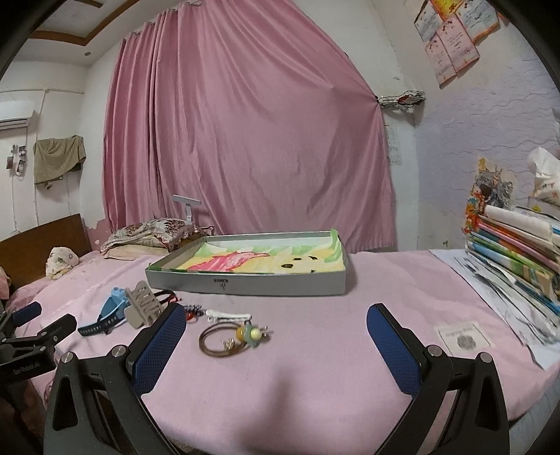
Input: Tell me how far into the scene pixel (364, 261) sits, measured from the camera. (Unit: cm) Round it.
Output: The depth is 38 centimeters.
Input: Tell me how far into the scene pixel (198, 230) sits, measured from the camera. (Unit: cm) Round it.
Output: The depth is 134 centimeters.
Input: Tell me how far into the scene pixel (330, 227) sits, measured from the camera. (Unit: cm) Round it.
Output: The depth is 135 centimeters.
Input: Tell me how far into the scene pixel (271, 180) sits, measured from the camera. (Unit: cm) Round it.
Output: The depth is 135 centimeters.
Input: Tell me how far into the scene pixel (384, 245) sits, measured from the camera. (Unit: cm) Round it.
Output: The depth is 129 centimeters.
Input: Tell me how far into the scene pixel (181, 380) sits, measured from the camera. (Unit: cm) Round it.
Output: The depth is 16 centimeters.
